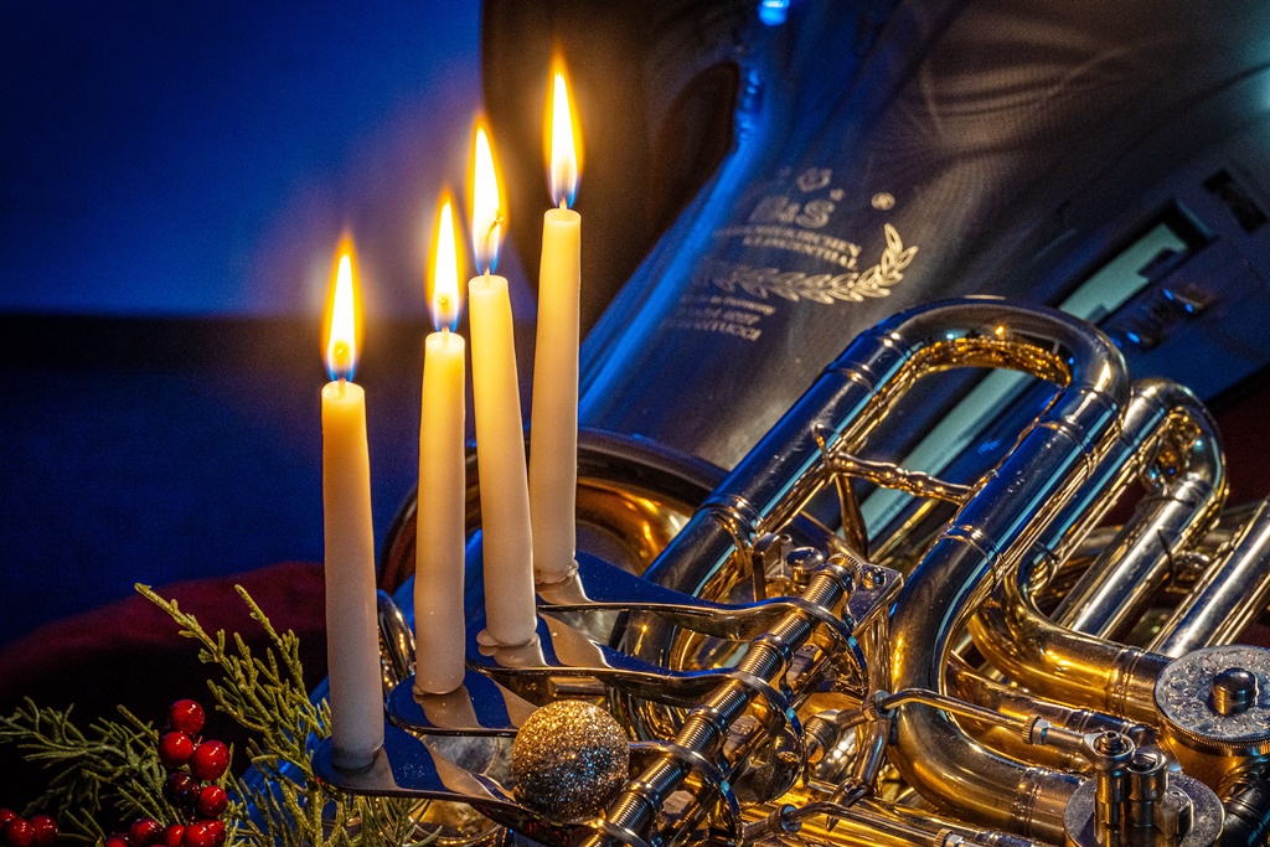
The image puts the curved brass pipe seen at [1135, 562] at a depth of eighty centimetres.
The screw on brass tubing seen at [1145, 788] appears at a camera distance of fifty-nine centimetres.
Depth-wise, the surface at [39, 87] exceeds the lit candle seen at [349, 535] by forty-eight centimetres.
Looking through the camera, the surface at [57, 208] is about one hundred three centimetres away.
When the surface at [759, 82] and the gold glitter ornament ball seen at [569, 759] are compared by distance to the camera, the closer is the gold glitter ornament ball seen at [569, 759].
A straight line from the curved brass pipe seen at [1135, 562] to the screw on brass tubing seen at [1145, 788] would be twenty-two centimetres long.
